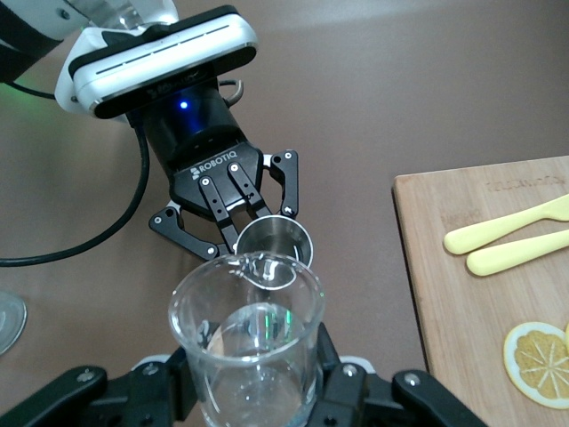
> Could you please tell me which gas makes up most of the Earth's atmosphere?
Nitrogen
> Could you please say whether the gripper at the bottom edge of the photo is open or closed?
Open, around the glass
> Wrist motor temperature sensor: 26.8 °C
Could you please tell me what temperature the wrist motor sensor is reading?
The wrist motor temperature sensor reads 26.8 °C.
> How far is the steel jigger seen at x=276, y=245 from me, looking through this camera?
220 mm.
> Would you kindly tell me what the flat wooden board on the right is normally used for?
Cutting food
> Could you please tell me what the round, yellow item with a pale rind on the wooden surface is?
A lemon slice
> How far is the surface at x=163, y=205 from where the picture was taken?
404 mm.
